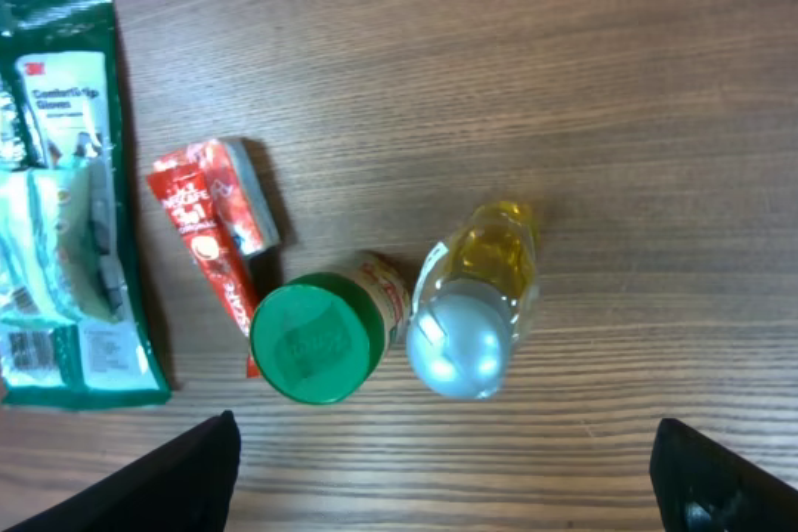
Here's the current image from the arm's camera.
(1) Copying the photo's arrangement of the green-lidded jar and the yellow bottle at 476,288 onto a shelf, which side would the green-lidded jar occupy, left or right?
Solution: left
(2) If I crop the image to keep only what lies right of the gripper, will the green-lidded jar still be in the crop?
Solution: no
(3) Suppose someone stood far beyond both objects, looking straight back toward the camera. Which would be nearer to them, the yellow bottle at 476,288 or the green-lidded jar?
Solution: the green-lidded jar
